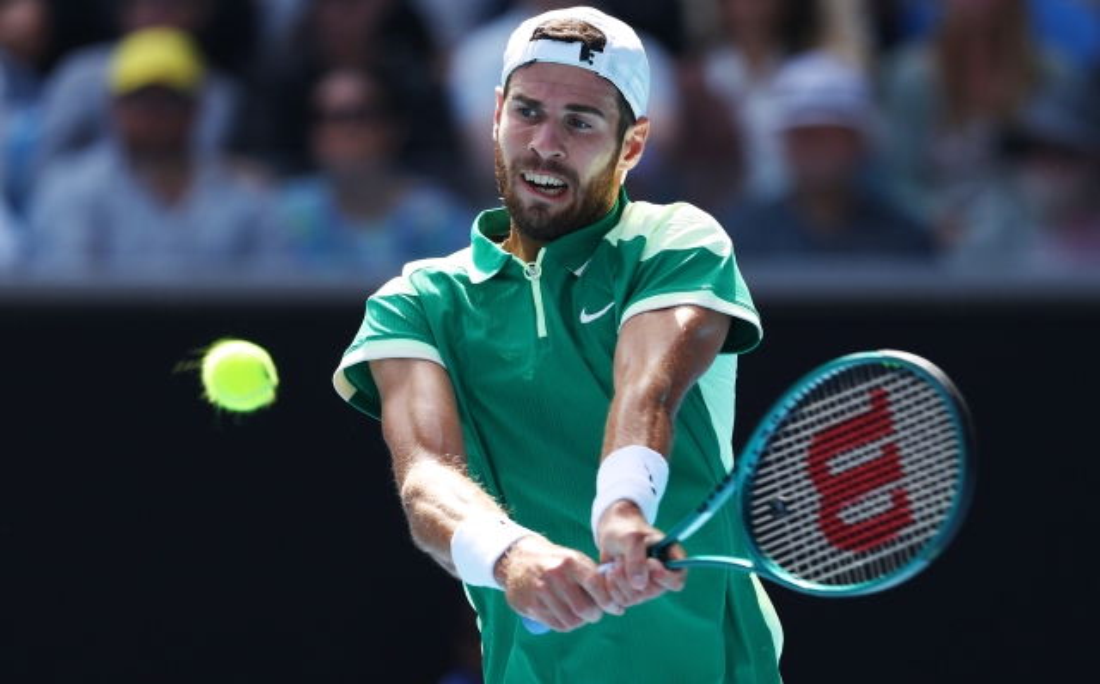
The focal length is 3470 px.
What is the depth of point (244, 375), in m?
9.156
